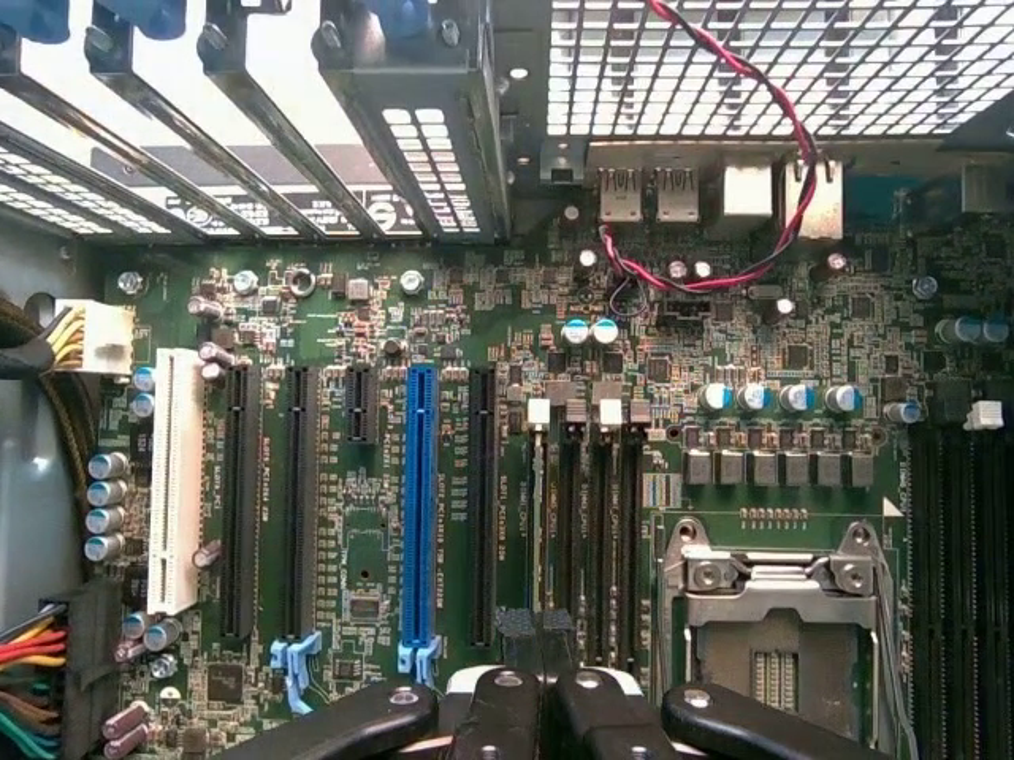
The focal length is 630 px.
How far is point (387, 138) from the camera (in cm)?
13.1
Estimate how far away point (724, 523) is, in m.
0.206
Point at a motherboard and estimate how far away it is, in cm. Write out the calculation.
Position in the image: (446, 444)
Endpoints: (124, 490), (910, 478)
Span in the image = sqrt((910 - 124)^2 + (490 - 478)^2) = 786 px
Physical span: about 26.7 cm
Depth = focal length * physical span / span in the image = 630 * 26.7 / 786 = 21.4 cm
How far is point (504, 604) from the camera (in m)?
0.209
